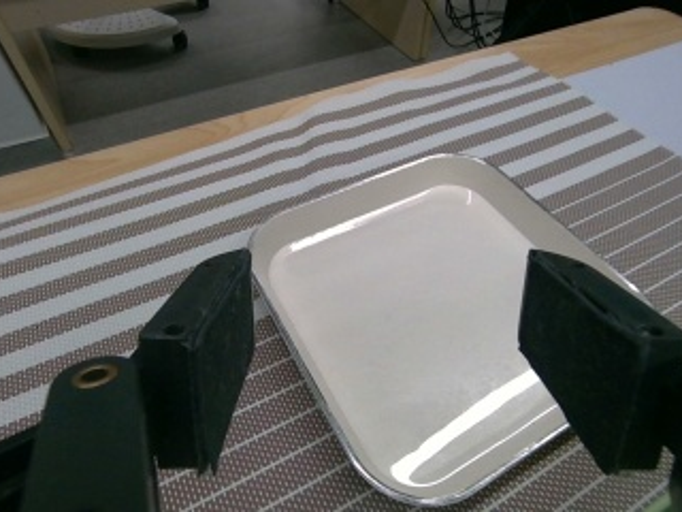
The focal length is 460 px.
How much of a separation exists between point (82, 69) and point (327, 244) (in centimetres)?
163.1

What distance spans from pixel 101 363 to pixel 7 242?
0.753 ft

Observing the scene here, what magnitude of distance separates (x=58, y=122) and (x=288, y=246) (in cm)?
121.5

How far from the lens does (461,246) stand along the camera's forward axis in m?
0.248

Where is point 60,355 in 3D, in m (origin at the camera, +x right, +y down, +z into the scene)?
(-0.124, 0.044, 0.203)

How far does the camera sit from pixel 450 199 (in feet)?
0.884

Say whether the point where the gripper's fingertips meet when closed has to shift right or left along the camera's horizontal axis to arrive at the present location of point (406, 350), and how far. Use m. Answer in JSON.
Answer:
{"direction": "right", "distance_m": 0.020}

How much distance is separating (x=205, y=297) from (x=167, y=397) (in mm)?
18

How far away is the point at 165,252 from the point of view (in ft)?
0.795

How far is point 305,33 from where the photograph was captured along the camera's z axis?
168.3 centimetres

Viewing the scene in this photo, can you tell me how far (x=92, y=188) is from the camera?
0.931ft

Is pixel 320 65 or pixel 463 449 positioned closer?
pixel 463 449

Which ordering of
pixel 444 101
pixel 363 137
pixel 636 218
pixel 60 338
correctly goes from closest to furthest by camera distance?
pixel 60 338 < pixel 636 218 < pixel 363 137 < pixel 444 101

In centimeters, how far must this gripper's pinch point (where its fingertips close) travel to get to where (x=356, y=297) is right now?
11.2

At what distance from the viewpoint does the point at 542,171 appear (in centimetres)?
29.0

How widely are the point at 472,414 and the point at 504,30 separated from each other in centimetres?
149.0

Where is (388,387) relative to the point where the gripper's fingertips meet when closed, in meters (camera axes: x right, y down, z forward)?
(0.011, 0.048, 0.082)

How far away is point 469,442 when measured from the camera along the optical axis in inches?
7.14

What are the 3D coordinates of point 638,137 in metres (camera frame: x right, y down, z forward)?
(0.204, -0.081, 0.316)

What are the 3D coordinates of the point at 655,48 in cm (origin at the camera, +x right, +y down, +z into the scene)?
(30.0, -19.8, 43.8)

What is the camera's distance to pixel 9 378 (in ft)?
0.644

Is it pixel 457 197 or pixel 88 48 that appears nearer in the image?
pixel 457 197

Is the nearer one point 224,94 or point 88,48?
point 224,94

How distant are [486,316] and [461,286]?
2.0 cm

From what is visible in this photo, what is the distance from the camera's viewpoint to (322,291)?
0.227 m

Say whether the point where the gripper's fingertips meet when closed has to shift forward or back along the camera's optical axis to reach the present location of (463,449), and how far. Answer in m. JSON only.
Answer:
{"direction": "forward", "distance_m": 0.066}

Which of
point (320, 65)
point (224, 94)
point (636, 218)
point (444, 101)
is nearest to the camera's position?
point (636, 218)
